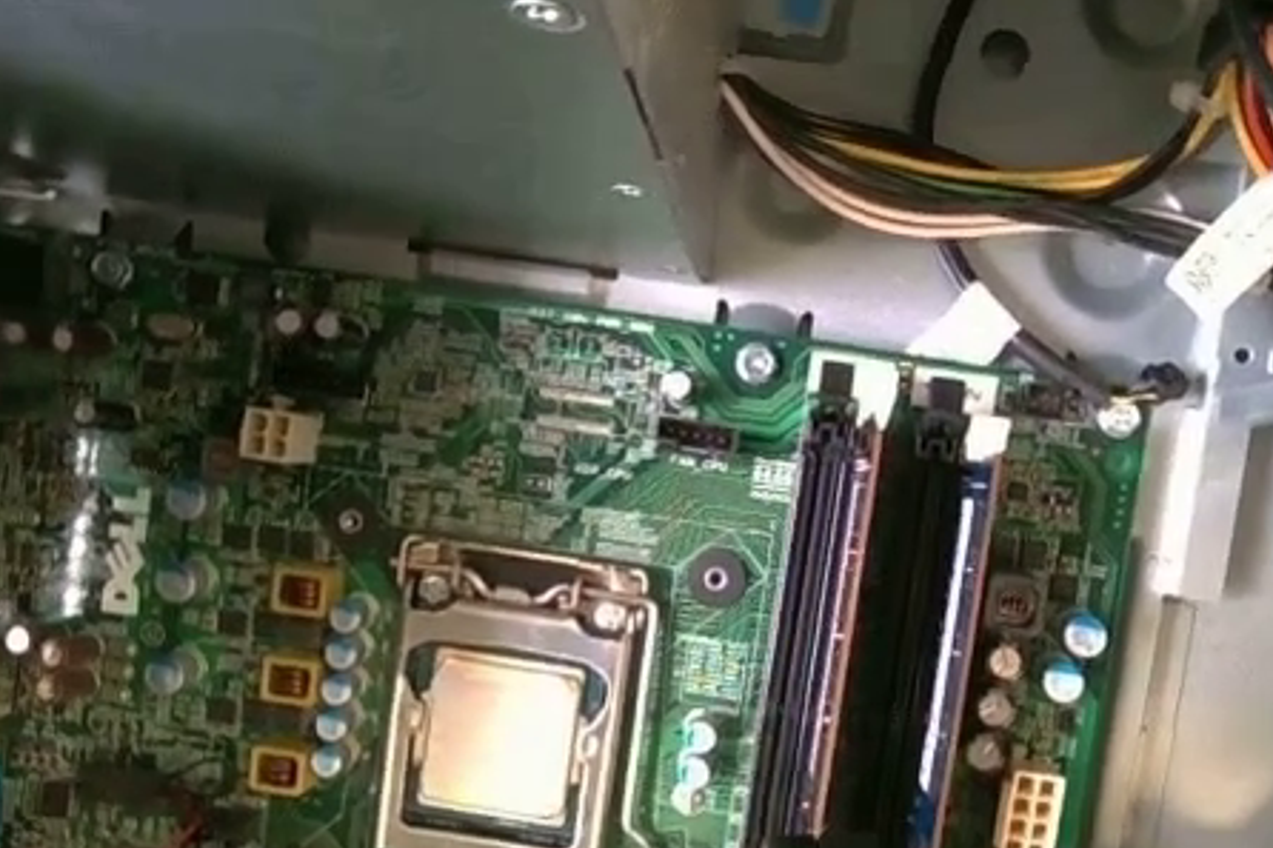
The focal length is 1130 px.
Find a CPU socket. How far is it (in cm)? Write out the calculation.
Position in the image: (529, 649)
Opposite edges: (395, 712), (639, 734)
Span in the image = sqrt((639 - 395)^2 + (734 - 712)^2) = 245 px
Real span ≈ 4.9 cm
Distance from the camera = focal length * real span / span in the image = 1130 * 4.9 / 245 = 22.6 cm
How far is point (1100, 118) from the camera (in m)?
0.229
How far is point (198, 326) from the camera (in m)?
0.229
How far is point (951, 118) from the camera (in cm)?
23.0
